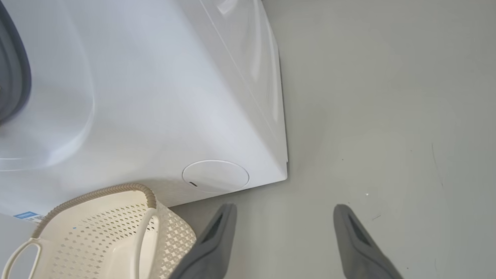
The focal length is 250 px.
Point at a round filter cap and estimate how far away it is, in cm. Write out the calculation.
Position in the image: (215, 175)
Endpoints: (184, 169), (247, 183)
Size in the image = √((247 − 184)² + (183 − 169)²) = 65 px
Actual size ≈ 11.0 cm
Distance = focal length × actual size / size in the image = 250 × 11.0 / 65 = 42.3 cm
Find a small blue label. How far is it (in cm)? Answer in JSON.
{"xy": [25, 215], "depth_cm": 47.3}
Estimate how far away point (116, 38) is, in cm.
20.3
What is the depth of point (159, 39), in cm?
20.8
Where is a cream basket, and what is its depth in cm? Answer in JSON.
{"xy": [97, 194], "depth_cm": 41.2}
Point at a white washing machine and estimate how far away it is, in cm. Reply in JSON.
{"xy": [157, 91], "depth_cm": 25.3}
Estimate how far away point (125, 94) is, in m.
0.253
